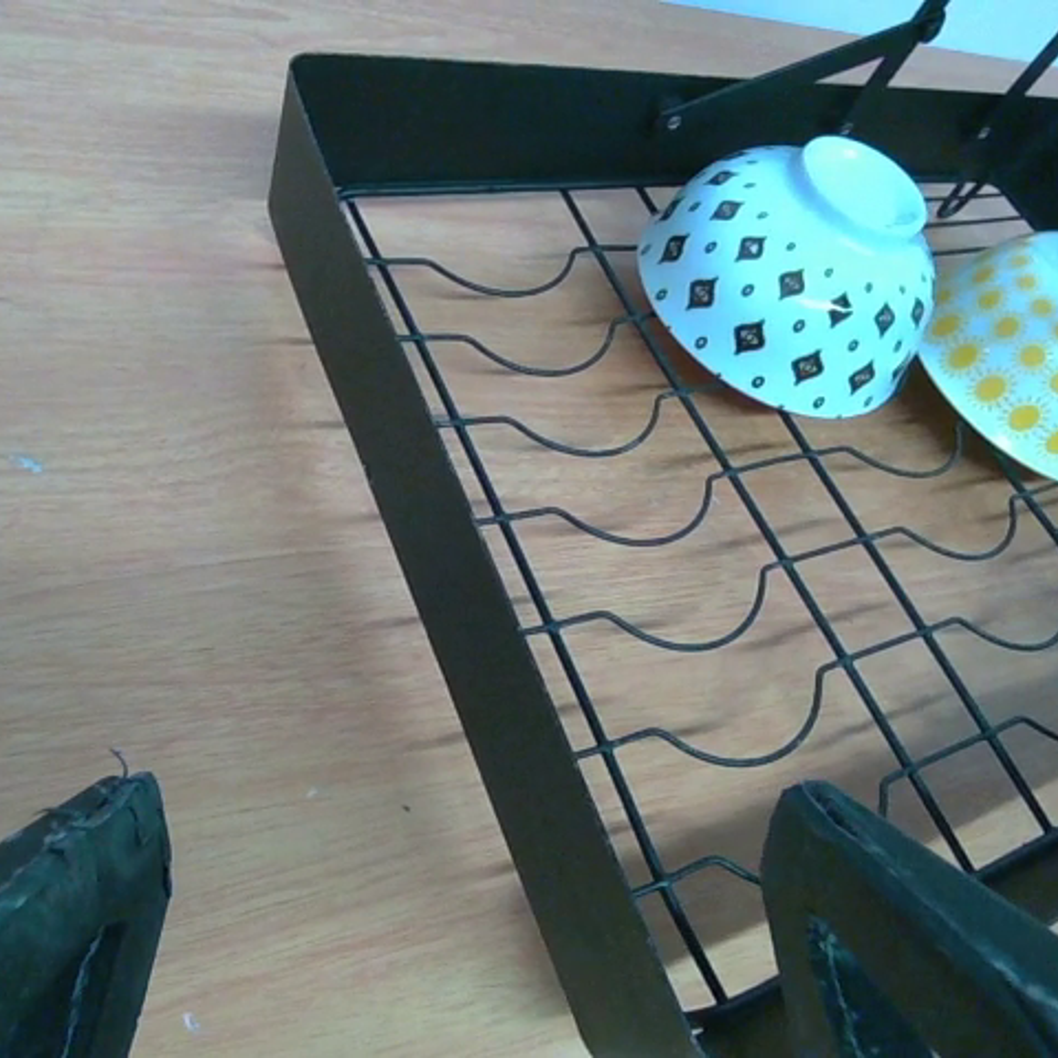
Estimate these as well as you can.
1. Does the patterned bowl at (785, 270) fit in 70 mm of space side to side?
no
2. The black dish rack at (380, 133) from the sun-patterned bowl at (1045, 347), distance?
About 256 mm.
